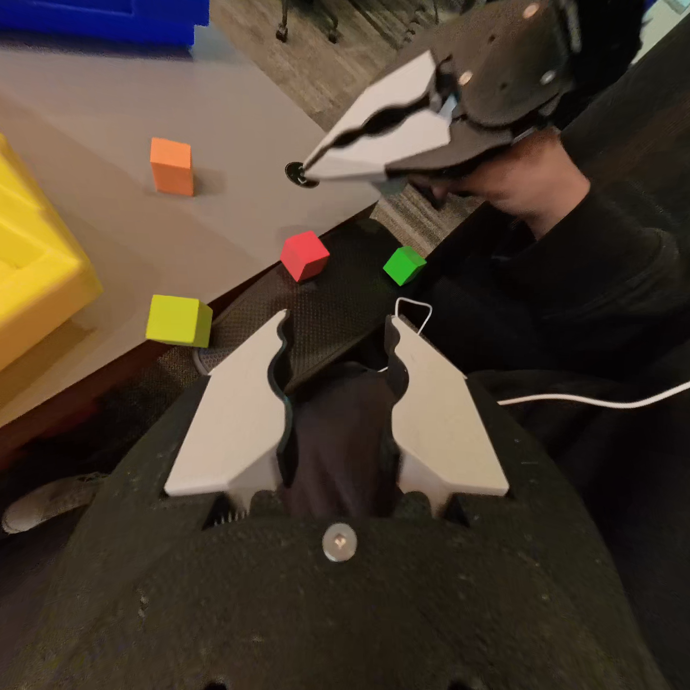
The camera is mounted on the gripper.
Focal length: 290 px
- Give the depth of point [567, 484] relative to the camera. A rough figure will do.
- roughly 0.06 m
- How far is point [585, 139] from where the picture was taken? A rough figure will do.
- roughly 0.33 m
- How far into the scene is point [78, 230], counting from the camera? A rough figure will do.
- roughly 0.19 m
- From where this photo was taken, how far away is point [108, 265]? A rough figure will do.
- roughly 0.19 m
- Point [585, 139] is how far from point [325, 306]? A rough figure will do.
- roughly 0.36 m
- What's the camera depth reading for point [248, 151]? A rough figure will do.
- roughly 0.27 m
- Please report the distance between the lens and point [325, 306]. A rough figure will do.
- roughly 0.24 m
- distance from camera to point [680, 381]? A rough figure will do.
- roughly 0.17 m
